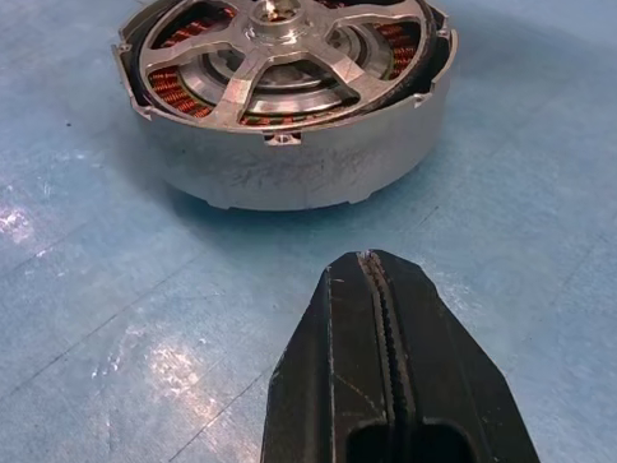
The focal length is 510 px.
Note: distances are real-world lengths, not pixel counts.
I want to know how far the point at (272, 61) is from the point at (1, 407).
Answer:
Approx. 10.7 cm.
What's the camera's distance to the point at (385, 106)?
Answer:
Approx. 13.0 cm.
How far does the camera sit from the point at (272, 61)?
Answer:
Approx. 13.9 cm.
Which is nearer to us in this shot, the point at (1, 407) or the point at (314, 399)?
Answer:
The point at (314, 399).
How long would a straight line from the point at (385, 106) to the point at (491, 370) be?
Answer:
Approx. 8.0 cm.
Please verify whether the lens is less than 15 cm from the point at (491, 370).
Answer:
Yes.
